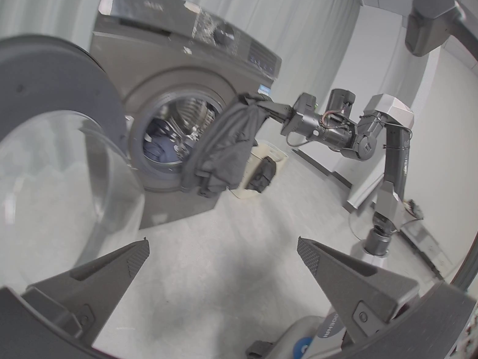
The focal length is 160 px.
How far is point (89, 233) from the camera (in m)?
0.260
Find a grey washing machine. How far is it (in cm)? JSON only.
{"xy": [176, 63], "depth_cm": 33.9}
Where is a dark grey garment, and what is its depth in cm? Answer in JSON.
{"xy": [215, 166], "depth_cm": 33.6}
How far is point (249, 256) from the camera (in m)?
0.725
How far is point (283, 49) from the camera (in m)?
1.133
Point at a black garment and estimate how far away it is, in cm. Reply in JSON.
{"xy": [264, 174], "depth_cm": 89.4}
